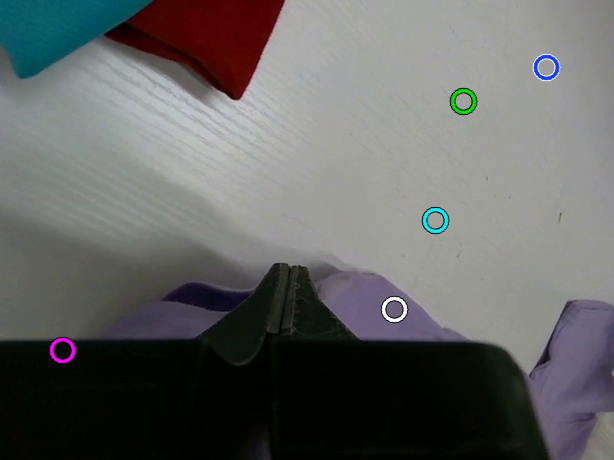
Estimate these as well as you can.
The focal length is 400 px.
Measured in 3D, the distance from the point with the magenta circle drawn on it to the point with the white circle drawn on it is 25 cm.
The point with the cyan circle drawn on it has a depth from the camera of 27 cm.
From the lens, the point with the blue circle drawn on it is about 30 cm away.
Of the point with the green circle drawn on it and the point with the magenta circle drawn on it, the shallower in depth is the point with the magenta circle drawn on it.
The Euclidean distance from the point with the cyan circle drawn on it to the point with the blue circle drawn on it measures 15 cm.
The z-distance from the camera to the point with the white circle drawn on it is 27 cm.
